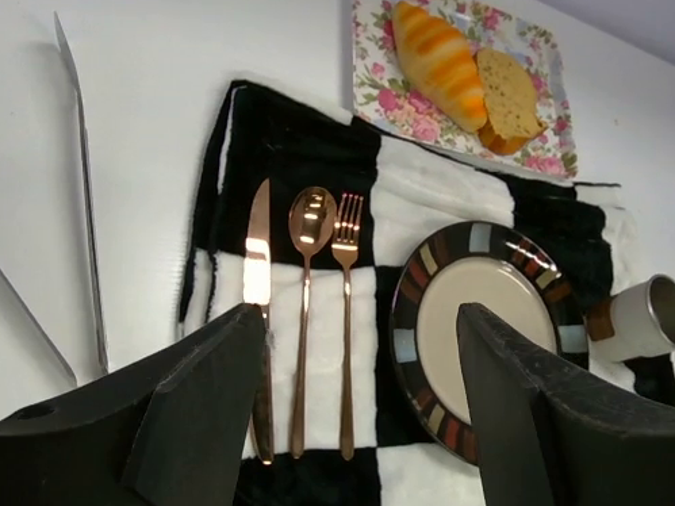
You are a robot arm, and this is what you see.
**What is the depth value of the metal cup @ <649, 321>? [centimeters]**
49.1 centimeters

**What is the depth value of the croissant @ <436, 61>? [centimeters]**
52.3 centimeters

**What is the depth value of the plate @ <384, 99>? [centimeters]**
52.6 centimeters

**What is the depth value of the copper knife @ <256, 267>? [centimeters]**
39.9 centimeters

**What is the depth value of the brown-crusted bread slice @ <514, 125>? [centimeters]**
57.4 centimeters

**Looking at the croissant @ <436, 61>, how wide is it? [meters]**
0.068 meters

